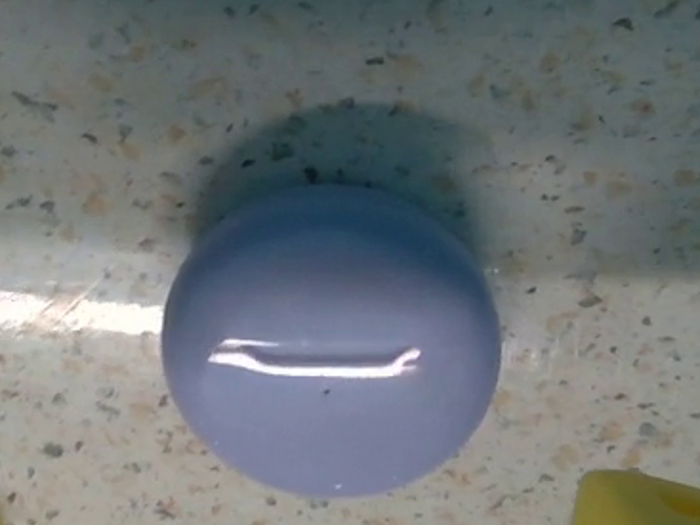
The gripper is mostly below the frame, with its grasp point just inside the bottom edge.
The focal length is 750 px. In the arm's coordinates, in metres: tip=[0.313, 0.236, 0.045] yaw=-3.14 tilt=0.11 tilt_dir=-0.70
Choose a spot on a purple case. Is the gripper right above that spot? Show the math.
Purple case: at (329, 340)
Where the gripper would land: (292, 430)
Error right in the image ≈ 0.005 m
Error up in the image ≈ 0.015 m
Image right, in the arm's axes = (cos(yaw), sin(yaw)) = (cos(-3.14), sin(-3.14)) = (-1.000, -0.002)
Image up, in the arm's axes = (-sin(yaw), cos(yaw)) = (0.002, -1.000)
Move = error right × image right + error up × image up = 0.005 × (-1.000, -0.002) + 0.015 × (0.002, -1.000) = (-0.005, -0.015) m
Target = tip + move = (0.313, 0.236) + (-0.005, -0.015) = (0.308, 0.221) m
Length of the move = √((-0.005)² + (-0.015)²) = 0.016 m
Lined up (within 0.02 m)? 0.016 < 0.02, so yes
